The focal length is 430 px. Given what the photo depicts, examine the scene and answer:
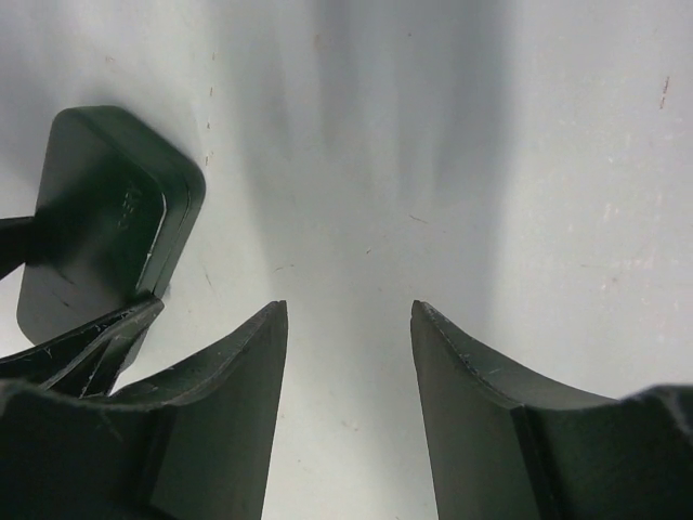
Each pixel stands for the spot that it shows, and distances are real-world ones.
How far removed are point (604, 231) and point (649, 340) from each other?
0.156ft

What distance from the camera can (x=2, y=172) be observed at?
0.257 meters

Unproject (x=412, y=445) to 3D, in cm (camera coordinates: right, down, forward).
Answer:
(3.2, 9.6, 22.1)

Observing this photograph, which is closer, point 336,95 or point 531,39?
point 531,39

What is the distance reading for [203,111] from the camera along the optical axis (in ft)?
0.624

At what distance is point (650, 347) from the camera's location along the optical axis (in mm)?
160

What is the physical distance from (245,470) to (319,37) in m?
0.149

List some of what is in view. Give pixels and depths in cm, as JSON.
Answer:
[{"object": "case", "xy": [103, 217], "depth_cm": 20.1}]

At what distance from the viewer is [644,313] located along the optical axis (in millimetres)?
156

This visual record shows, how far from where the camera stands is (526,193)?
15.6 cm

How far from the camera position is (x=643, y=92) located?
132 mm

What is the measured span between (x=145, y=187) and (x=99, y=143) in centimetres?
3.0

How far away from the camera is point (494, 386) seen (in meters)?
0.076

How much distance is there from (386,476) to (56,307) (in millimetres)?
211

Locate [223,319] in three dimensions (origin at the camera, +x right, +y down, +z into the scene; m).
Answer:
(-0.071, 0.031, 0.236)

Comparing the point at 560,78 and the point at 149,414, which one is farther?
the point at 560,78

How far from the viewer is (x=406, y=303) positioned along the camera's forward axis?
0.625 ft

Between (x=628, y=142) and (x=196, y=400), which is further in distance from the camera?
(x=628, y=142)
